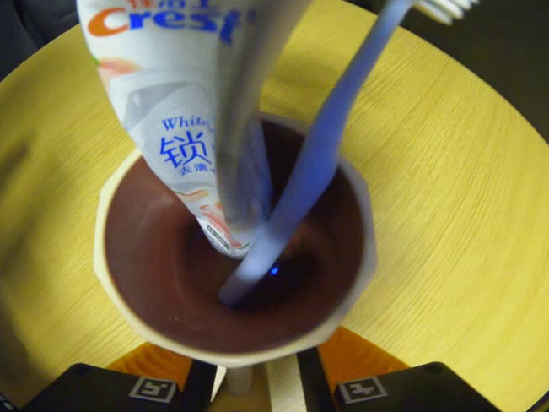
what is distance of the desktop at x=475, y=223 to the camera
17.8 cm or so.
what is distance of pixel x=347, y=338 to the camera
9.9 cm or so.
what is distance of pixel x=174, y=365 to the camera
7.8 cm or so.
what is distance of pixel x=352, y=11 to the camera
24.9 cm or so.
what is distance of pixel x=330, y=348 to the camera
9.3 cm or so.
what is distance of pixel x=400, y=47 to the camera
22.9 cm or so.
